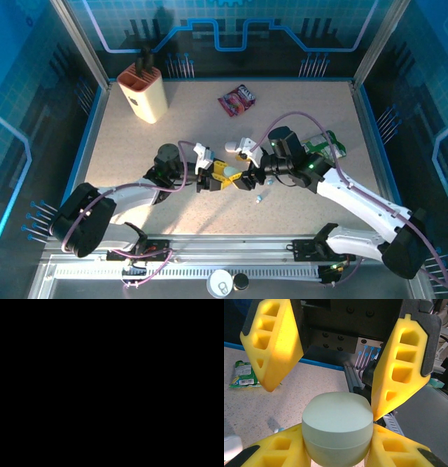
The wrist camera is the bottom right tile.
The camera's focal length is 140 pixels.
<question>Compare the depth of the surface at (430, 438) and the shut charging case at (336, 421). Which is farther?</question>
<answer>Farther: the surface at (430, 438)</answer>
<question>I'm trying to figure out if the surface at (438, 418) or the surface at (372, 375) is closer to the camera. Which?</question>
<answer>the surface at (372, 375)</answer>
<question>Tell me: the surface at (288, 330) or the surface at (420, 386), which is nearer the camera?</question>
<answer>That's the surface at (420, 386).</answer>
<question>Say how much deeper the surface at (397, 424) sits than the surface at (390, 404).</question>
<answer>Estimated 350 millimeters.</answer>
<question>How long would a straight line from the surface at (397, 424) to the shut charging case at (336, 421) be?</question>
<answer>~424 millimeters</answer>
